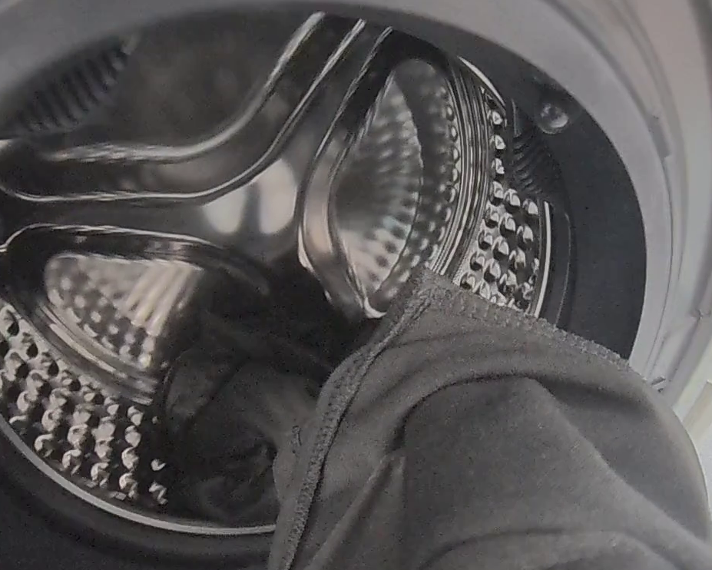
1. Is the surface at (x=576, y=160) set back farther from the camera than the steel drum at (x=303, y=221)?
No.
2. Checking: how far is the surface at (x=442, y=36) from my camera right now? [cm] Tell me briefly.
From the lens, the surface at (x=442, y=36) is about 7cm away.
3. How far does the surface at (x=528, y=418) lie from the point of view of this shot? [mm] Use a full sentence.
The range from the camera to the surface at (x=528, y=418) is 68mm.
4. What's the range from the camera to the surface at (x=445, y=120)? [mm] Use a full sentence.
In this image, the depth of the surface at (x=445, y=120) is roughly 409mm.
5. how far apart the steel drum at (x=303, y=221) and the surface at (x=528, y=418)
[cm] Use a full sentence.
The segment joining the steel drum at (x=303, y=221) and the surface at (x=528, y=418) has a length of 34cm.
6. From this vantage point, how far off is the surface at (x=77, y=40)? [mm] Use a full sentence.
The z-distance from the camera to the surface at (x=77, y=40) is 50mm.
